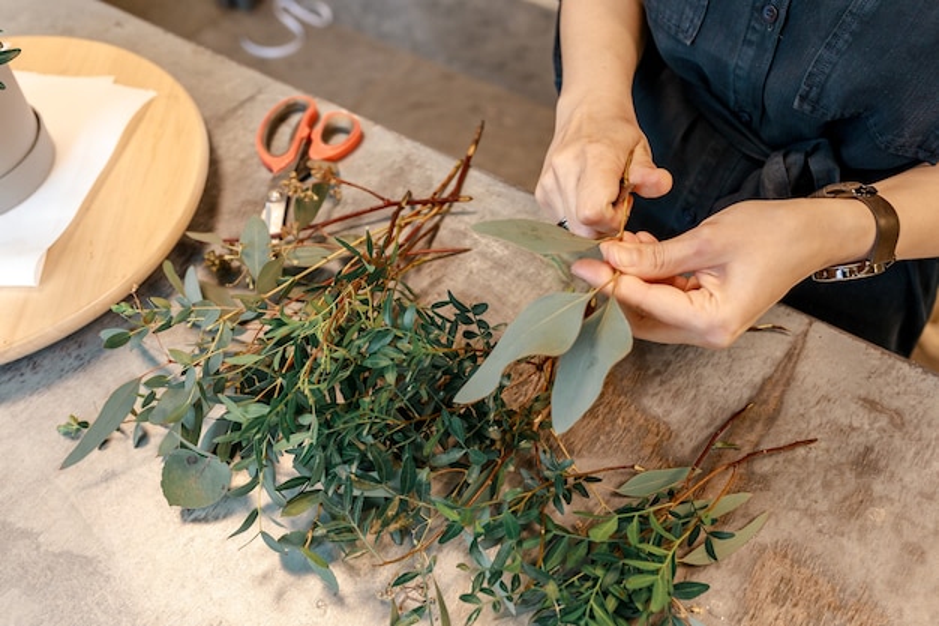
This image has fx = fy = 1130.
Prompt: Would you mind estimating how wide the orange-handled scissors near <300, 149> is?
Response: ~2.9 inches

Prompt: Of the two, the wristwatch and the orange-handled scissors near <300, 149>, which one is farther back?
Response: The orange-handled scissors

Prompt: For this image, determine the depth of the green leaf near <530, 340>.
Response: ~26.2 inches

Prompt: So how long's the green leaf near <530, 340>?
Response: ~4.1 inches

